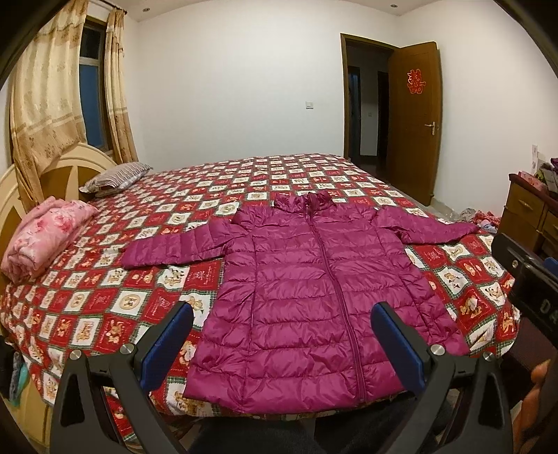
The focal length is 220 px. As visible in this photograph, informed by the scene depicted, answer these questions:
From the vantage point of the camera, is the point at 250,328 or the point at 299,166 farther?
the point at 299,166

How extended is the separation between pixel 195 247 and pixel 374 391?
19.81 inches

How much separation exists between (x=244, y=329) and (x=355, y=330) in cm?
17.6

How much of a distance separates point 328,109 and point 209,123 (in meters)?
1.425

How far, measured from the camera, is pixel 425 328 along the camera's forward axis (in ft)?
0.966

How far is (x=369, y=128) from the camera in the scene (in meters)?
3.794

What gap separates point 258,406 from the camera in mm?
215

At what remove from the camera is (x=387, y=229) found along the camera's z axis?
52.9cm

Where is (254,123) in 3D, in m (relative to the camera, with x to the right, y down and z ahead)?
(-0.314, -1.344, 2.193)

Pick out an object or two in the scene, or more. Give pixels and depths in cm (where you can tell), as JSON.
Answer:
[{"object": "striped pillow", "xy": [119, 175], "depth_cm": 118.4}, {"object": "magenta quilted puffer jacket", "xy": [314, 290], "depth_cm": 38.3}, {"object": "folded pink blanket", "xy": [42, 238]}, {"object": "bed", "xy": [105, 300], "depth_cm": 35.6}]

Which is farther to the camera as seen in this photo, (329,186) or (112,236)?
(329,186)

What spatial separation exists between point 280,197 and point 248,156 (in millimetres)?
1915

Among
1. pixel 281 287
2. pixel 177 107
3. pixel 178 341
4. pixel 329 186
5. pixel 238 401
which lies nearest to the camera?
pixel 178 341

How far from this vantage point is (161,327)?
8.3 cm

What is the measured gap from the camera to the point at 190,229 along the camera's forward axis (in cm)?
60.1

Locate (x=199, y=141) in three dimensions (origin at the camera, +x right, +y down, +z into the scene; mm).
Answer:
(-951, -1151, 2183)

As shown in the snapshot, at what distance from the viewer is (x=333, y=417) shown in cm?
24.3

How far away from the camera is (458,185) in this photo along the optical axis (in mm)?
1649
